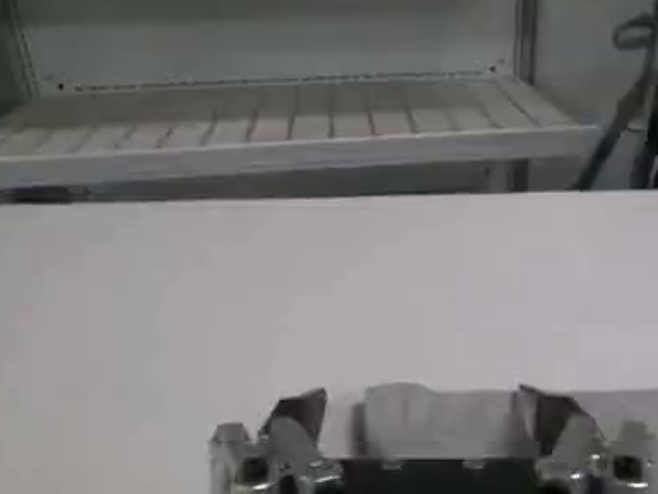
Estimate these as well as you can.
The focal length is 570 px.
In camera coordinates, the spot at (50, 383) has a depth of 26 centimetres.
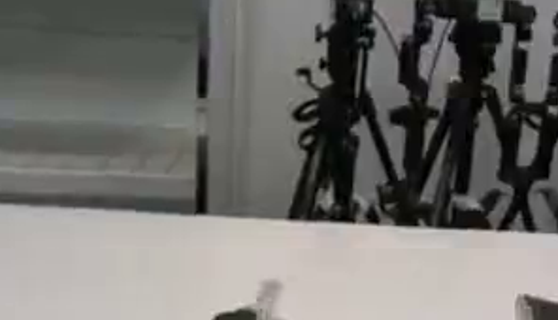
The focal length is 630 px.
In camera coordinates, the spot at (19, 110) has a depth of 148 centimetres.
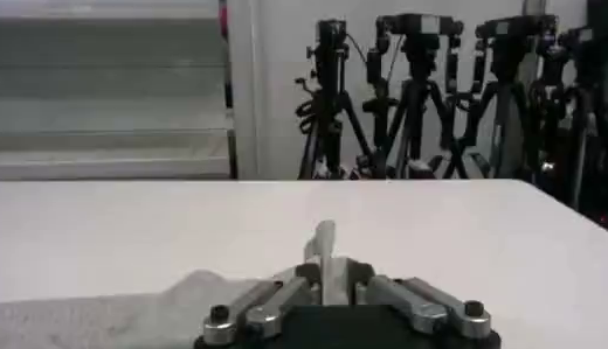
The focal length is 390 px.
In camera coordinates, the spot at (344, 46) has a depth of 94 centimetres.
